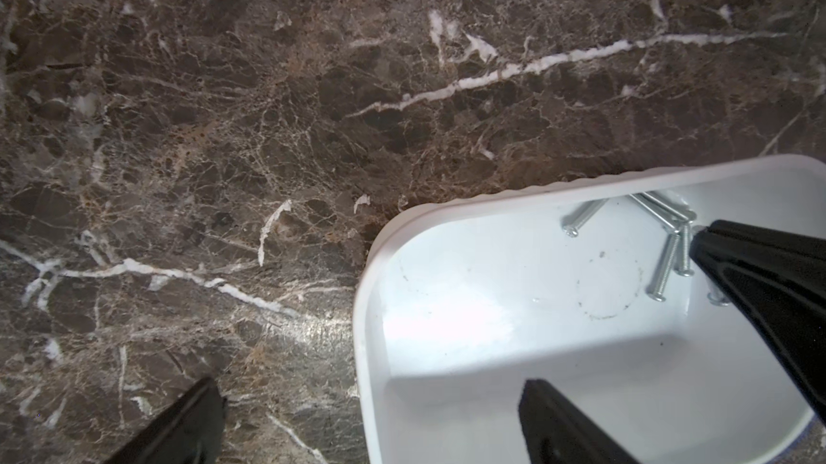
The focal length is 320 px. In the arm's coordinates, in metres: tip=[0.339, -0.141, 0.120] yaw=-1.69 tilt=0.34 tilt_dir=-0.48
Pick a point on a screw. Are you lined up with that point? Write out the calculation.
Screw: at (656, 290)
Where the gripper would land: (360, 325)
Error right in the image ≈ 0.211 m
Error up in the image ≈ -0.019 m (measured parallel to the ground, though from here the point appears above the landing spot)
Image right, in the arm's axes = (cos(yaw), sin(yaw)) = (cos(-1.69), sin(-1.69)) = (-0.119, -0.993)
Image up, in the arm's axes = (-sin(yaw), cos(yaw)) = (0.993, -0.119)
Move = error right × image right + error up × image up = 0.211 × (-0.119, -0.993) + (-0.019) × (0.993, -0.119) = (-0.044, -0.207) m
New position = tip + move = (0.339, -0.141) + (-0.044, -0.207) = (0.295, -0.348) m
Distance to move = √((-0.044)² + (-0.207)²) = 0.212 m
Lined up (within 0.02 m)? 0.212 ≥ 0.02, so no
